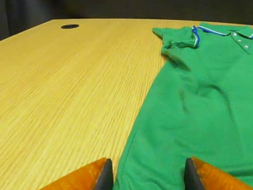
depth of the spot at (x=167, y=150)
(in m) 0.171 metres
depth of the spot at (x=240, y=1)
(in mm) 560 millimetres
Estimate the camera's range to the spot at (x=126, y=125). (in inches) 8.1 inches
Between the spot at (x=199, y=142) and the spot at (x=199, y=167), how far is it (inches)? 2.0 inches
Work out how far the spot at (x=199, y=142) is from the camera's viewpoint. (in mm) 176 millimetres
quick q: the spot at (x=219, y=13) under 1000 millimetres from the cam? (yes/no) Yes
